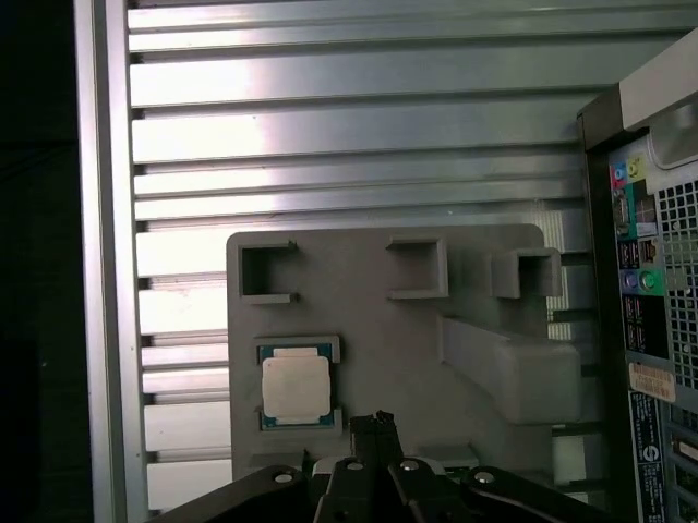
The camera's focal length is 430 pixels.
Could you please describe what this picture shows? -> A wrist or gripper camera looks down at a grey fixture holding a processor chip, set on a ridged metal surface beside a computer case with colourful ports, with dark gripper parts at the bottom edge.
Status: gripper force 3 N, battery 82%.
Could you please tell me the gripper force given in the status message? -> 3 N
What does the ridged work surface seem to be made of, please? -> It seems to be made of metal.
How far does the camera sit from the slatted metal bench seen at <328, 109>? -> ~30.5 cm.
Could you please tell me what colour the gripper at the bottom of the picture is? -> The gripper is black.
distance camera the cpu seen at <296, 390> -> ~27.5 cm.
